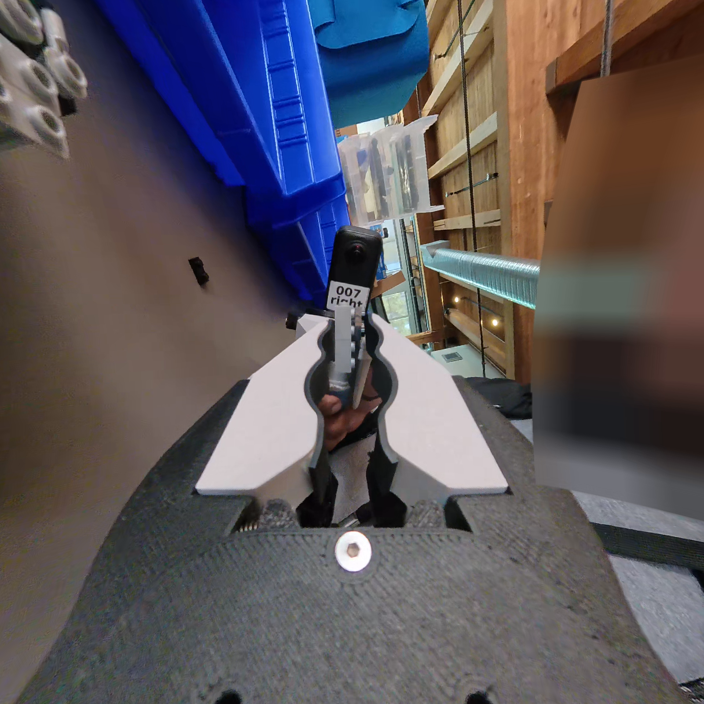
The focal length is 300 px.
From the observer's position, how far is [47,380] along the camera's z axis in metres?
0.090

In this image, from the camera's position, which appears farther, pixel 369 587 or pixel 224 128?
pixel 224 128

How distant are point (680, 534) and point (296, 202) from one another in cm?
36.6

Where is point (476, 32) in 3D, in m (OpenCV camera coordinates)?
(1.651, -4.233, 3.917)

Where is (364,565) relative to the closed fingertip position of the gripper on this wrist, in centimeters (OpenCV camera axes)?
(0.2, 5.2, -10.3)

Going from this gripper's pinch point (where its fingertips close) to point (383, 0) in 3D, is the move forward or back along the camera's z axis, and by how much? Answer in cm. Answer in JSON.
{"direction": "forward", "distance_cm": 22.8}

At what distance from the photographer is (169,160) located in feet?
0.599

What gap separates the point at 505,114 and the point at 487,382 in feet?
13.258

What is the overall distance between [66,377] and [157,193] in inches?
4.64

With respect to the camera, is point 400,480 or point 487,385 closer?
point 400,480

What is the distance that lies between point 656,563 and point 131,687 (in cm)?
25.9

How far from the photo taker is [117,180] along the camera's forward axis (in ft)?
0.444

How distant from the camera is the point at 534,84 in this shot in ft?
9.816

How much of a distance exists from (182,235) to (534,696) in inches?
8.67

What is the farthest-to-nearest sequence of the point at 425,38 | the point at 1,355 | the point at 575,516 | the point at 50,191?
the point at 425,38 → the point at 50,191 → the point at 1,355 → the point at 575,516

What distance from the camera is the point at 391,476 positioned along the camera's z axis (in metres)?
0.072

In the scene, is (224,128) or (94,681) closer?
(94,681)

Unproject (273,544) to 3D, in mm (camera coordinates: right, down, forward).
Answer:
(-14, 33, 51)

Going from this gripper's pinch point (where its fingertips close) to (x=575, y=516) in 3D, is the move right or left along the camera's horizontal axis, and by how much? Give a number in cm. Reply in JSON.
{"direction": "right", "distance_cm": 4.4}

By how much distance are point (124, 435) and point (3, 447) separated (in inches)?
1.44

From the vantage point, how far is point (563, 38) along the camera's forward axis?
285.6cm

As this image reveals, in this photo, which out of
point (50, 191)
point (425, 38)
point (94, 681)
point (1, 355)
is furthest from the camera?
point (425, 38)

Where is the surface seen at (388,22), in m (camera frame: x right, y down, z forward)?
(0.048, -0.436, 0.391)

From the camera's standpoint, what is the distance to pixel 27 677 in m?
0.072

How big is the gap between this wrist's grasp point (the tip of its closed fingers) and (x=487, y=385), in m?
0.308

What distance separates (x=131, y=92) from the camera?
158mm

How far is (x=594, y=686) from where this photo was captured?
3.8 cm
